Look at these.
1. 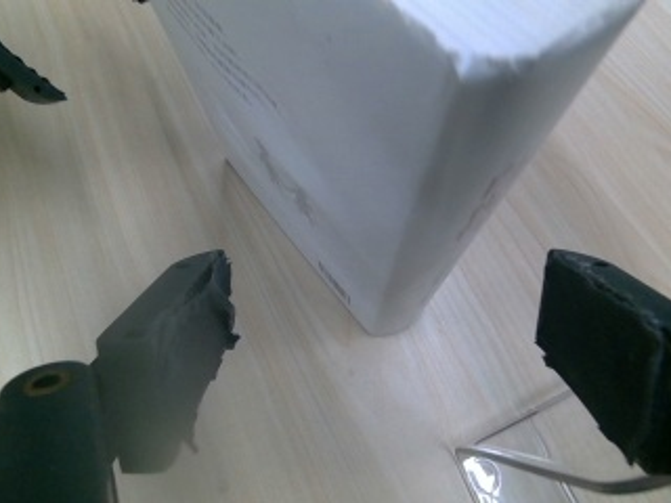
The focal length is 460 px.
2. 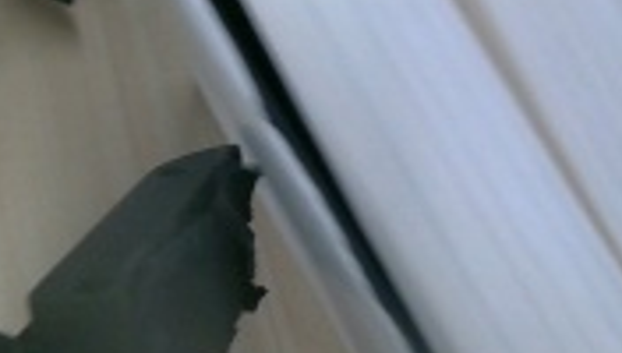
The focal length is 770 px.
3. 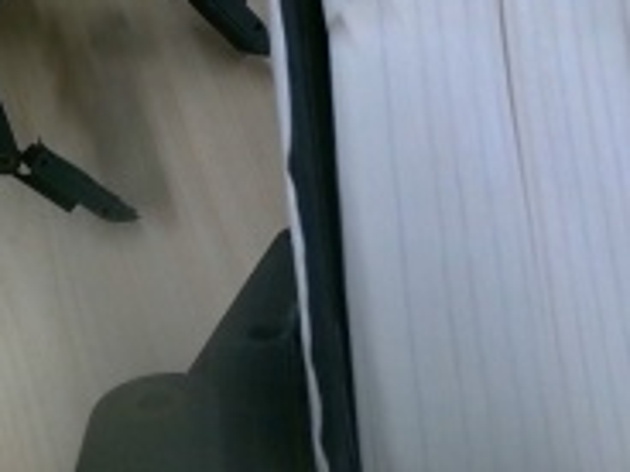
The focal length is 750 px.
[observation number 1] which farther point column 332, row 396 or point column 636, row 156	point column 636, row 156
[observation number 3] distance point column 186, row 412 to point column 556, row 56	2.0 inches
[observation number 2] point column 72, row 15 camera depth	12.0 inches
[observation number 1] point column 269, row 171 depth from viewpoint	8.0 inches
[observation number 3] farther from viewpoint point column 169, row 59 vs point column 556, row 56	point column 169, row 59
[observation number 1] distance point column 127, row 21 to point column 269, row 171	8.9 inches
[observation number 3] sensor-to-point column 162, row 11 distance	12.8 inches
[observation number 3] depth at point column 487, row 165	2.9 inches
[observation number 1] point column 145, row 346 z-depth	2.6 inches
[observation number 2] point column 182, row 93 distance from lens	11.6 inches
